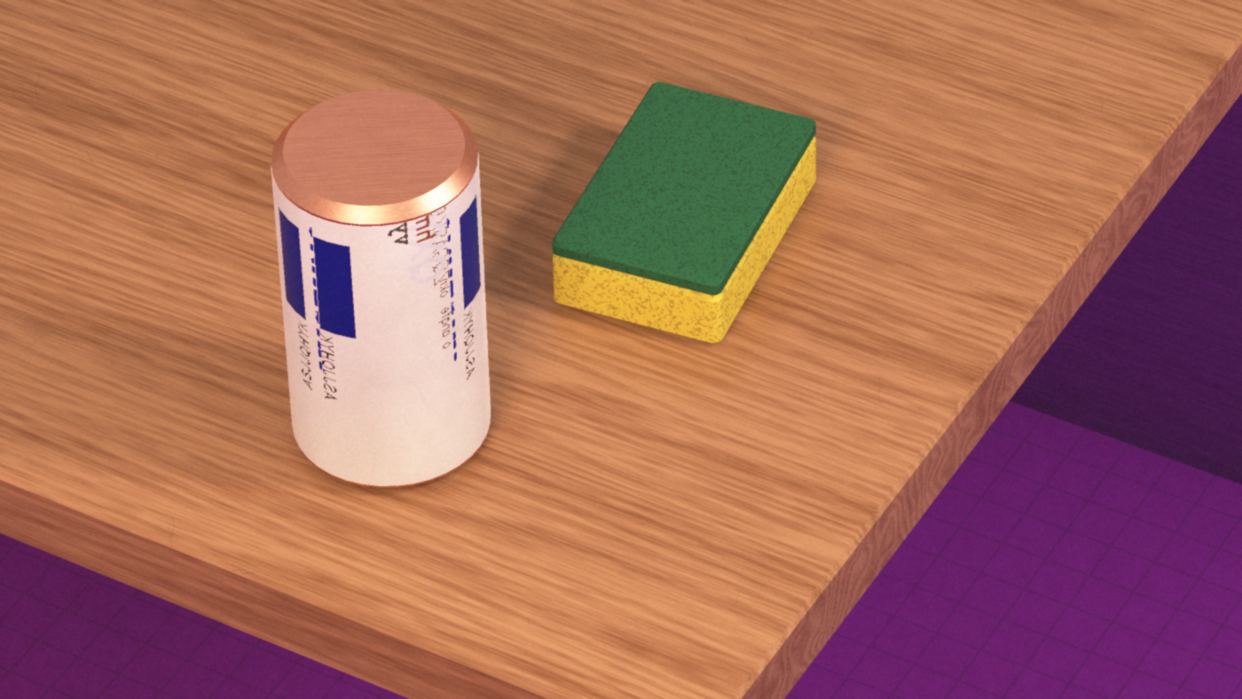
The distance between the lens and point x=406, y=153 is 1.64 metres.
Straight-line distance, the sponge seen at x=685, y=212 to the can seen at x=382, y=287: 0.16 metres.
Between point x=334, y=108 and point x=152, y=618, the one closer to the camera is point x=334, y=108.
